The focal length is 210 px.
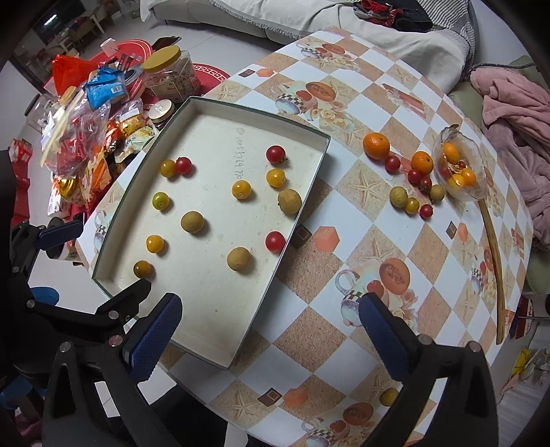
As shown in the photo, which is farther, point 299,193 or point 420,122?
point 420,122

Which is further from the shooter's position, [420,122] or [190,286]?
[420,122]

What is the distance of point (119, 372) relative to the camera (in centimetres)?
4.9

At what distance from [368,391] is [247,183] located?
313mm

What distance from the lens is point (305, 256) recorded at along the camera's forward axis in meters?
0.239

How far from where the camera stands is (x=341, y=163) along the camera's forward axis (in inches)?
10.18

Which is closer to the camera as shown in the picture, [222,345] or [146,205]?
[222,345]

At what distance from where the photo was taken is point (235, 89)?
11.25 inches

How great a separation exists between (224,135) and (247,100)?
0.078 metres

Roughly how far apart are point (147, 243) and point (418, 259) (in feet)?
1.130

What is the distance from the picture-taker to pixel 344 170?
0.842ft

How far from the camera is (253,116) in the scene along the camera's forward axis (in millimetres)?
249

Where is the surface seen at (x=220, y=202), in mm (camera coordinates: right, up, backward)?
(-59, 38, -246)

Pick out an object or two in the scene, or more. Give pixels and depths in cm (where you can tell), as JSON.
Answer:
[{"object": "pink blanket", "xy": [516, 120]}, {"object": "tipped glass bowl", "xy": [461, 169]}, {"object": "long wooden stick", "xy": [495, 261]}, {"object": "longan", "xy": [193, 222], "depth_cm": 22.1}, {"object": "shallow white tray", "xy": [213, 354], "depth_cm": 20.6}, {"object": "red tomato", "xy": [276, 154], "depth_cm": 23.7}]

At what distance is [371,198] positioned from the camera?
0.249 metres

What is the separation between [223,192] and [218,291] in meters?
0.117

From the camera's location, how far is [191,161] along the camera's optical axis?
0.258 metres

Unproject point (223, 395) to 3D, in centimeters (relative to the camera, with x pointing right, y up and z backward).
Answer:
(-5.8, -20.3, -20.5)
